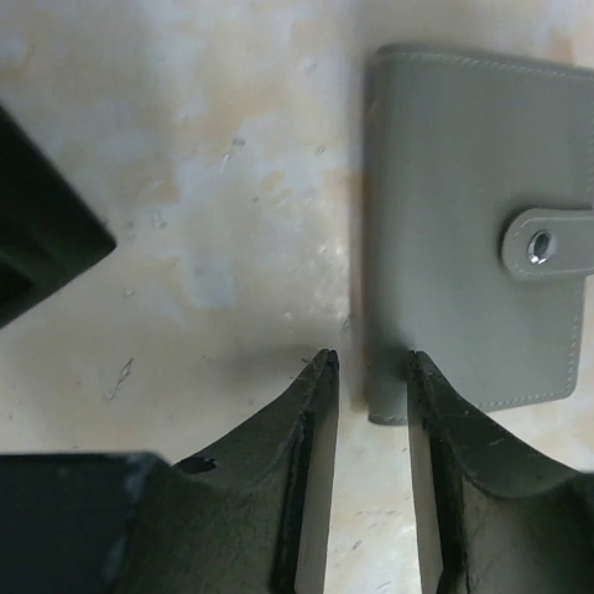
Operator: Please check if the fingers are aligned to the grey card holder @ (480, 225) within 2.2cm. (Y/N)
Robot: N
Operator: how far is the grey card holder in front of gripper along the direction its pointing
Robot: 3.4cm
